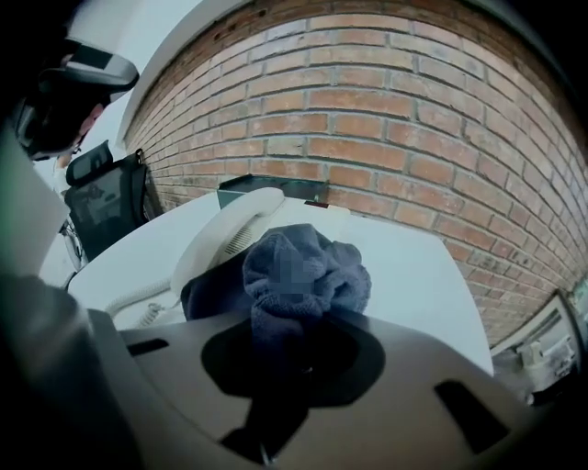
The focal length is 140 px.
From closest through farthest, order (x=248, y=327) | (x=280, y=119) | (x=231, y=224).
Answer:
1. (x=248, y=327)
2. (x=231, y=224)
3. (x=280, y=119)

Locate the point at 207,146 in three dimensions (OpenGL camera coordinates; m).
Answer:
(-0.347, 0.343, -0.433)

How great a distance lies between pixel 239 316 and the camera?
0.073 m

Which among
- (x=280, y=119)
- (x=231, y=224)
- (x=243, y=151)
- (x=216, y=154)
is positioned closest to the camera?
(x=231, y=224)

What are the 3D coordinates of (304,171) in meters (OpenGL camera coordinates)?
(0.022, 0.167, -0.348)

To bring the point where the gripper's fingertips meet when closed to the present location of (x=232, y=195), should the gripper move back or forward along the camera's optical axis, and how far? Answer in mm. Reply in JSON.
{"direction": "forward", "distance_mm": 183}

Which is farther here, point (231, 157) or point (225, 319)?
point (231, 157)

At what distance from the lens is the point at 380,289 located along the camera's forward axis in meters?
0.179

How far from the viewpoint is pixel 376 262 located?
22.3 centimetres

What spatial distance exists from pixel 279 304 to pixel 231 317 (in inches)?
1.27

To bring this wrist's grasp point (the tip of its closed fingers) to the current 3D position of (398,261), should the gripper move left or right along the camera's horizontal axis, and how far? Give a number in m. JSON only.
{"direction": "right", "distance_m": 0.196}

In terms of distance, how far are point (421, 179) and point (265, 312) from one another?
381mm

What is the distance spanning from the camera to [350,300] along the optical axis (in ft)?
0.283

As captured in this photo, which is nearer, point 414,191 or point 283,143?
point 414,191

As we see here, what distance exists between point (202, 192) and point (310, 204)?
0.615 m

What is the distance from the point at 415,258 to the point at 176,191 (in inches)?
44.97

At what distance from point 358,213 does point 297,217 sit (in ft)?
0.737

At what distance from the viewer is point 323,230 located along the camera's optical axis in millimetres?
173

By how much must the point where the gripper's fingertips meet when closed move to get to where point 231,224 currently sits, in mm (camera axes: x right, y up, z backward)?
(-64, 64, -36)

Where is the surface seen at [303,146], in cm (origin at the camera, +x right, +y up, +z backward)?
(1.9, 22.2, -31.5)

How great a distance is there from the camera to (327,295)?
81 millimetres

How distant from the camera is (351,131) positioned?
10.06 inches

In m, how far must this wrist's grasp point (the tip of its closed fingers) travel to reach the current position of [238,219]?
0.100

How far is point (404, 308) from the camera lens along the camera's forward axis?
0.491ft

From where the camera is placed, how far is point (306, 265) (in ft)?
0.271

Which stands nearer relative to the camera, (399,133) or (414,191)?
(399,133)

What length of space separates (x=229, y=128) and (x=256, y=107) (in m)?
0.126
